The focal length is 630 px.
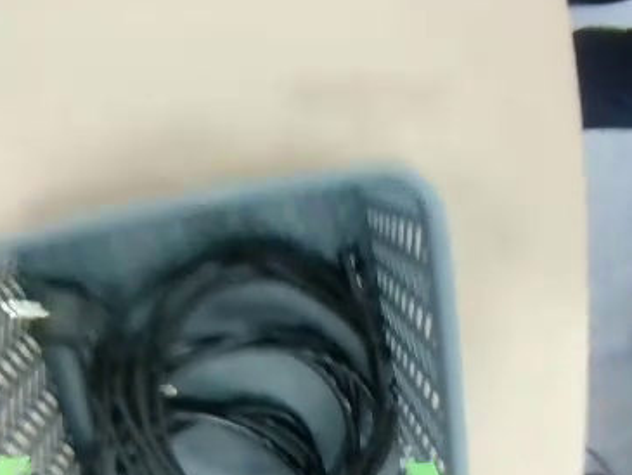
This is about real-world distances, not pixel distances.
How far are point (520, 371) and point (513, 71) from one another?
7.34 inches

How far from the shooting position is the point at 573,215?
0.369 m

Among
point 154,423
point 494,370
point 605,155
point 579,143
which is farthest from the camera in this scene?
point 605,155

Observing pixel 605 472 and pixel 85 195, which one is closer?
pixel 85 195

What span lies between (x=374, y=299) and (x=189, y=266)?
0.105 metres

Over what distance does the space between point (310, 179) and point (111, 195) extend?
0.530 ft

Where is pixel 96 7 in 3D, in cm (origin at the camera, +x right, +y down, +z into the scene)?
(-11.9, -12.9, 32.0)

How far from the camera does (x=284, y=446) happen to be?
1.200ft

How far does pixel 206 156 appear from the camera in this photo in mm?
343

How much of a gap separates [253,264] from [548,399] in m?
0.215

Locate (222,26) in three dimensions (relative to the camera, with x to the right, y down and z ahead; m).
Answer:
(-0.050, -0.115, 0.329)

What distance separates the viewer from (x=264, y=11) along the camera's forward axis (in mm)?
330

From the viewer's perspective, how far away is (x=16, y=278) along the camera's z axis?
1.080 feet

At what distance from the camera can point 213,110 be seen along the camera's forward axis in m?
0.338

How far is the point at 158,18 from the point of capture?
0.325 metres

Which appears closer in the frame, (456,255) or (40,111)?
(40,111)

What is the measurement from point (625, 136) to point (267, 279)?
1.158 meters

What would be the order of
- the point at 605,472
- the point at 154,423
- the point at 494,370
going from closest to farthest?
1. the point at 154,423
2. the point at 494,370
3. the point at 605,472

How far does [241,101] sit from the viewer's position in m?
0.339

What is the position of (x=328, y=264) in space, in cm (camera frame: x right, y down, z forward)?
(0.7, 1.5, 35.5)

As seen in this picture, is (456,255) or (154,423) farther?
(456,255)

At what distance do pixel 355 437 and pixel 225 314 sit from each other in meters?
0.105

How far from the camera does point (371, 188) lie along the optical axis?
0.322 meters
